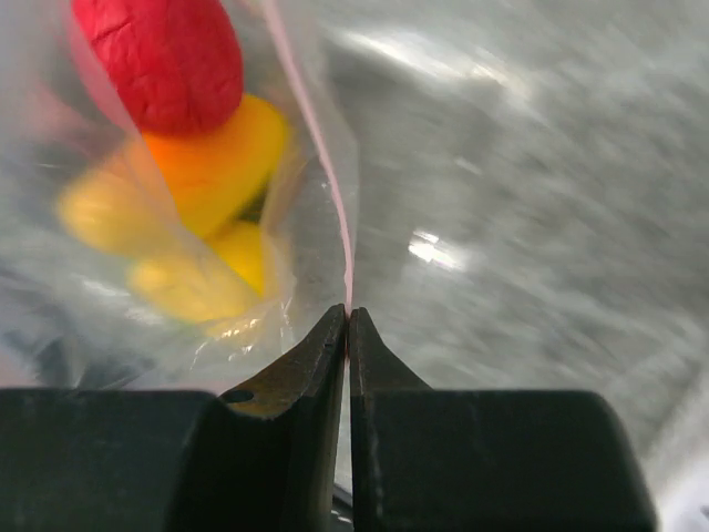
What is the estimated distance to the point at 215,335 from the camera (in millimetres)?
288

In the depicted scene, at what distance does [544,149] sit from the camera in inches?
8.37

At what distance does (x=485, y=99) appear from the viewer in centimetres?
21.8

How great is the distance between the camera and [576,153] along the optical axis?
0.207 metres

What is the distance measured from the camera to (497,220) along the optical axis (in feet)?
0.754

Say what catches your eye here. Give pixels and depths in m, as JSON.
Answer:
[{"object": "tomato", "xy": [166, 50], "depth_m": 0.165}, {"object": "zipper", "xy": [322, 155], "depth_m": 0.253}]

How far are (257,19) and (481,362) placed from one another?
0.236 m

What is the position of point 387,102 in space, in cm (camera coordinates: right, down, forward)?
(1.3, -8.8, 23.8)

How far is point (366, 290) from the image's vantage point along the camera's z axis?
10.72 inches

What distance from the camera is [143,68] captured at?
0.165m

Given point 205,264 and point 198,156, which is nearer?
point 198,156

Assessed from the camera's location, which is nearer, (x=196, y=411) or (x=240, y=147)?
(x=196, y=411)

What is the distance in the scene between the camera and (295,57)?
0.247 m

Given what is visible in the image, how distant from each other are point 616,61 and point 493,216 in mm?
88

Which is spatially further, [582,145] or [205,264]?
[205,264]

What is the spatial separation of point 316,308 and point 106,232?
12.5 cm

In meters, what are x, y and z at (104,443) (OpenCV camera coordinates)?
(-0.019, 0.013, 0.032)

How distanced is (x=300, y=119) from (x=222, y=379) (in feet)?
0.617
